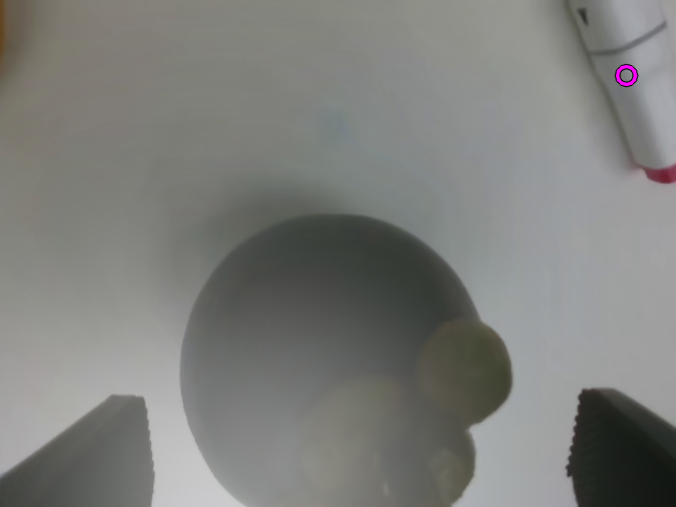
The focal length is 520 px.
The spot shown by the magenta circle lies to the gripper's right.
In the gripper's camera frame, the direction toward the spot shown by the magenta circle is up.
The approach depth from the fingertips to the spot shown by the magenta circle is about 6 centimeters.
